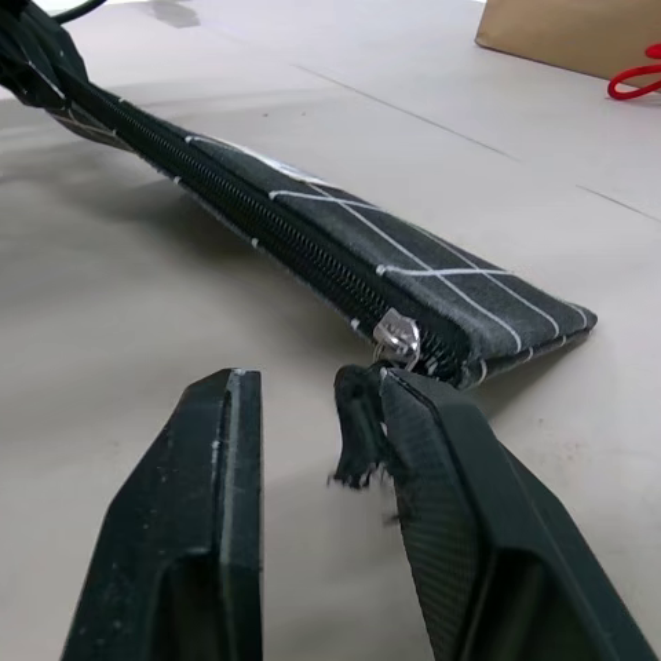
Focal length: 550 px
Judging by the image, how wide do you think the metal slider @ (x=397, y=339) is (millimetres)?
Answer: Around 11 millimeters.
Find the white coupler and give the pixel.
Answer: White coupler not found.
